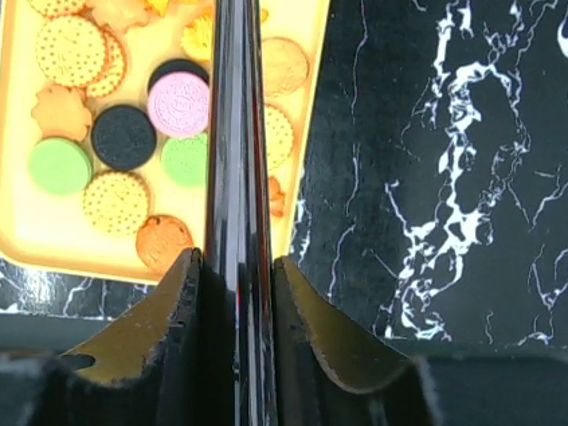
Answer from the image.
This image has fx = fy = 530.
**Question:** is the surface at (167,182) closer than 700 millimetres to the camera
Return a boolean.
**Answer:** true

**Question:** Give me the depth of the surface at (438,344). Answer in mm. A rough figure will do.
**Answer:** 431

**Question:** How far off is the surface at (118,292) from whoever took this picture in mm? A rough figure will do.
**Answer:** 393

